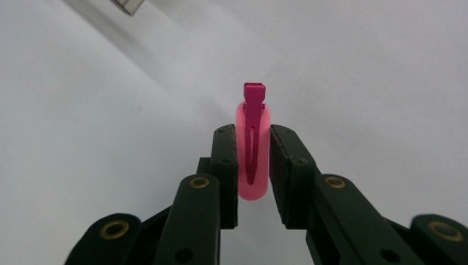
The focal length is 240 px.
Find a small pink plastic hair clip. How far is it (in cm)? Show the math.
Location: (252, 114)
Edges: (252, 83), (252, 199)
Size in pixels = 199 - 83 = 116 px
Real size ≈ 5.0 cm
Distance from the camera = focal length * real size / size in pixels = 240 * 5.0 / 116 = 10.3 cm
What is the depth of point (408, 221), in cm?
13.7
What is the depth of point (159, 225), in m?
0.066
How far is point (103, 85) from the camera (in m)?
0.157
